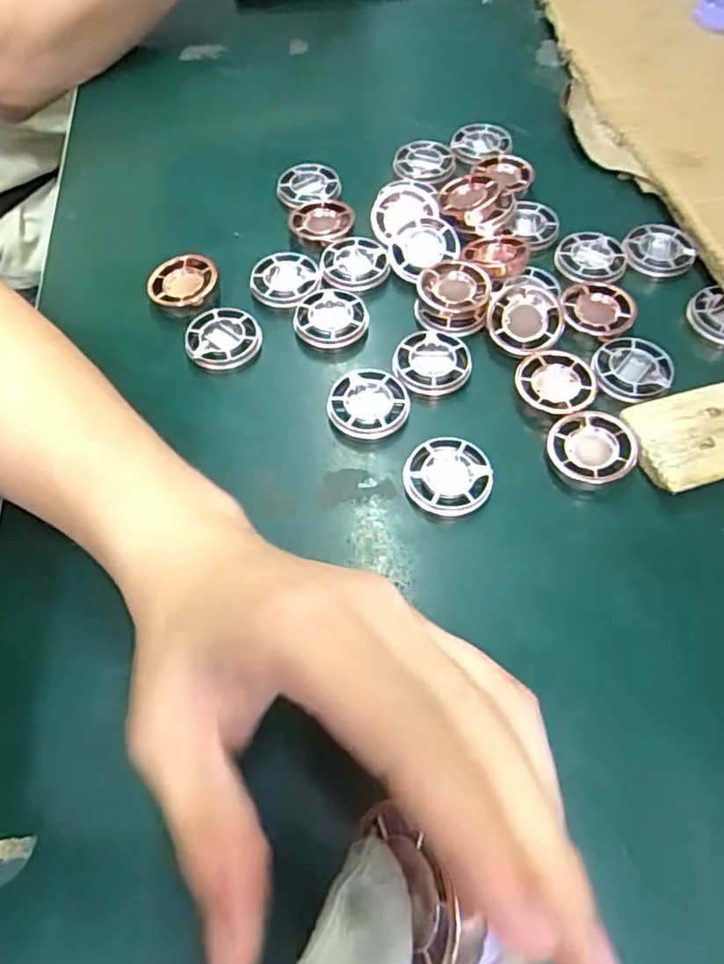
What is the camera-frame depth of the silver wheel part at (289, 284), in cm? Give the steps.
Edge pixels: (249, 281), (321, 281)
Real size across the view ≈ 4.1 cm
Size in the image = 321 − 249 = 72 px
Focal length ≈ 640 px
Depth = focal length × real size ÷ size in the image = 640 × 4.1 ÷ 72 = 36.4 cm
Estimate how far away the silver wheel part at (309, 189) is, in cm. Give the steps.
Edge pixels: (275, 193), (340, 178)
Real size across the view ≈ 4.2 cm
Size in the image = √((340 − 275)² + (193 − 178)²) = 67 px
Depth = focal length × real size ÷ size in the image = 640 × 4.2 ÷ 67 = 40.1 cm
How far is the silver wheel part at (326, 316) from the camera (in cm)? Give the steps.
Edge pixels: (292, 321), (369, 321)
Real size across the view ≈ 4.2 cm
Size in the image = 369 − 292 = 77 px
Depth = focal length × real size ÷ size in the image = 640 × 4.2 ÷ 77 = 34.9 cm
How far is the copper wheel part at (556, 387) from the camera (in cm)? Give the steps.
Edge pixels: (514, 383), (597, 384)
Real size across the view ≈ 4.1 cm
Size in the image = √((597 − 514)² + (384 − 383)²) = 83 px
Depth = focal length × real size ÷ size in the image = 640 × 4.1 ÷ 83 = 31.6 cm
